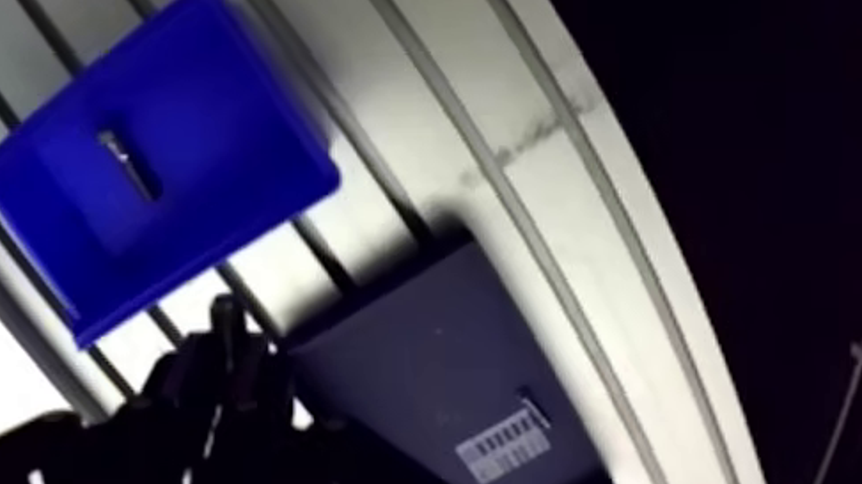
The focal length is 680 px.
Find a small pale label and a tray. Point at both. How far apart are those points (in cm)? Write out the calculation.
Small pale label: at (506, 440), depth ~ 40.0 cm
Tray: at (470, 392), depth ~ 38.8 cm
Difference across the image ~ 4.1 cm
Depth difference = 40.0 - 38.8 = 1.2 cm
Total distance = sqrt(difference across the image**2 + depth difference**2) = sqrt(4.1**2 + 1.2**2) = 4.3 cm
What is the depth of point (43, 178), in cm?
34.0
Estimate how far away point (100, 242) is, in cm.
36.0
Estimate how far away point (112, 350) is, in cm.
38.7
